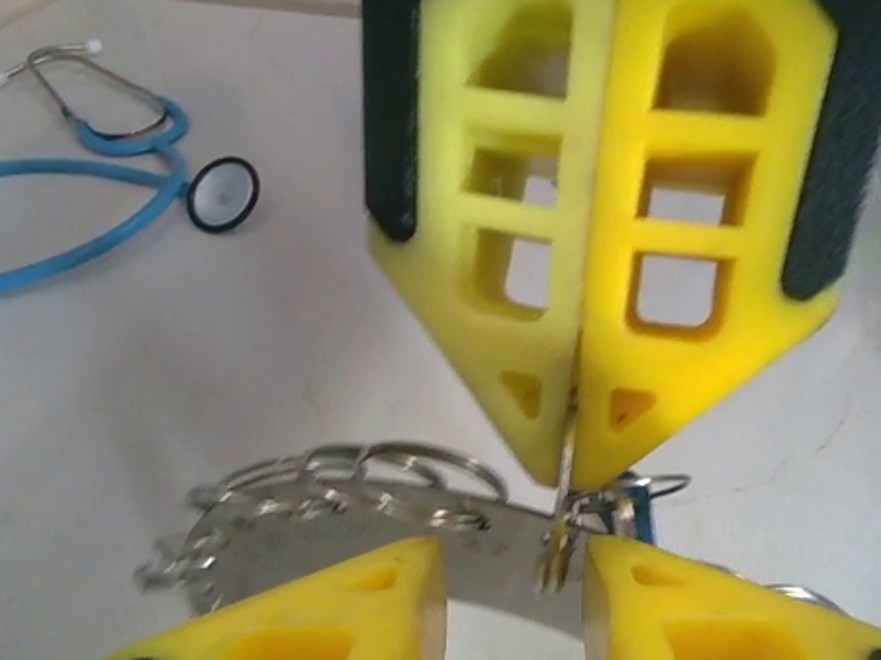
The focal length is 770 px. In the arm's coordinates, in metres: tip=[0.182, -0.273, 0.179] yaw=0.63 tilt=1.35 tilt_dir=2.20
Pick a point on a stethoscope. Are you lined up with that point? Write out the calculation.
Stethoscope: at (220, 198)
Where the gripper would land if lowered straight down: below the picture
Offset right in the picture ≈ -0.165 m
Offset up in the picture ≈ 0.325 m
Picture right, in the arm's axes = (cos(yaw), sin(yaw)) = (cos(0.63), sin(0.63)) = (0.808, 0.589)
Picture up, in the arm's axes = (-sin(yaw), cos(yaw)) = (-0.589, 0.808)
Move = offset right · picture right + offset up · picture up = -0.165 · (0.808, 0.589) + 0.325 · (-0.589, 0.808) = (-0.325, 0.165) m
Goal = tip + move = (0.182, -0.273) + (-0.325, 0.165) = (-0.143, -0.108) m
Length of the move = √((-0.325)² + 0.165²) = 0.364 m
Lined up (within 0.02 m)? 0.364 ≥ 0.02, so no
